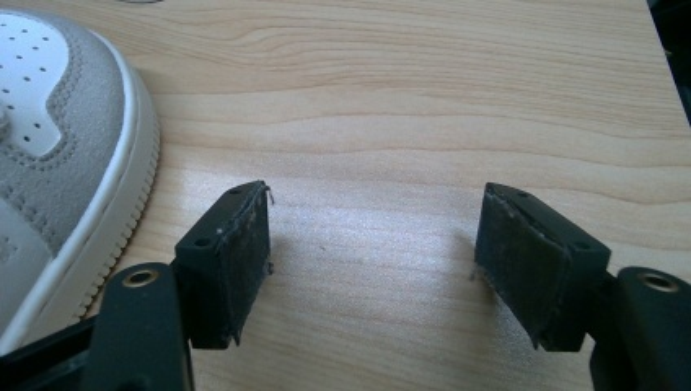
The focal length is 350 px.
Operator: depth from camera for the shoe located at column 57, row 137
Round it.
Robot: 0.09 meters.
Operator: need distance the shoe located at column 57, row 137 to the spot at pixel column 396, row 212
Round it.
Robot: 0.10 meters.
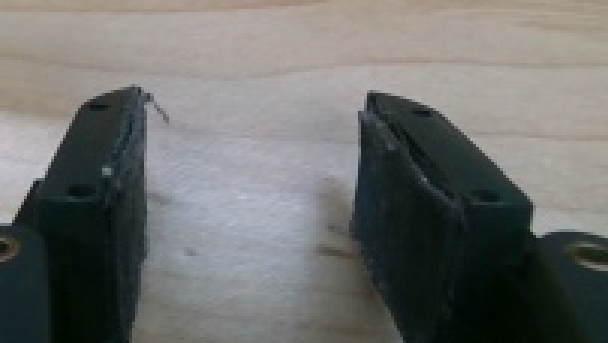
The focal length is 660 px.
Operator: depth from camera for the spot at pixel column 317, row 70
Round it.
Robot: 0.13 meters.
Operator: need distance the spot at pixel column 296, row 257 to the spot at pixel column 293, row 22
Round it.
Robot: 0.05 meters.
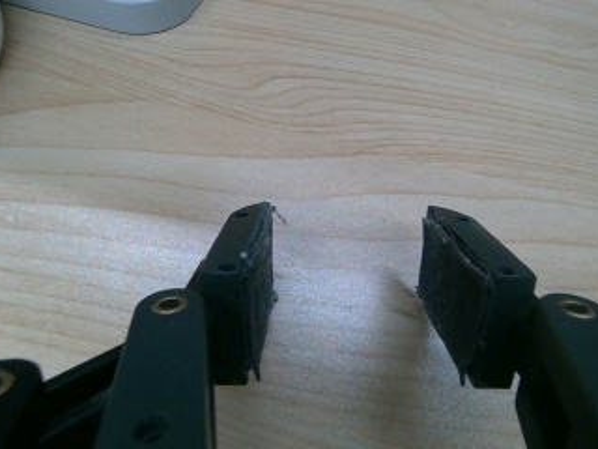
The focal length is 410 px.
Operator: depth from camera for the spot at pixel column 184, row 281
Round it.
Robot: 0.11 meters.
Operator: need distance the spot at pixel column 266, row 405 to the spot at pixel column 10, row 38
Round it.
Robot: 0.16 meters.
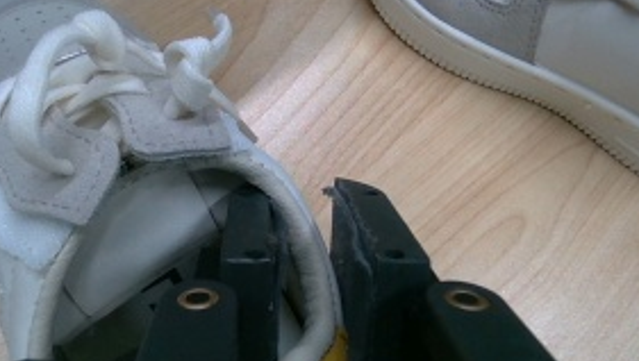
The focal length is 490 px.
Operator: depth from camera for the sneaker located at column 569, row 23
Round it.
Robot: 0.17 meters.
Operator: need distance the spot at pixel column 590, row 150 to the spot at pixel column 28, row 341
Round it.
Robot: 0.19 meters.
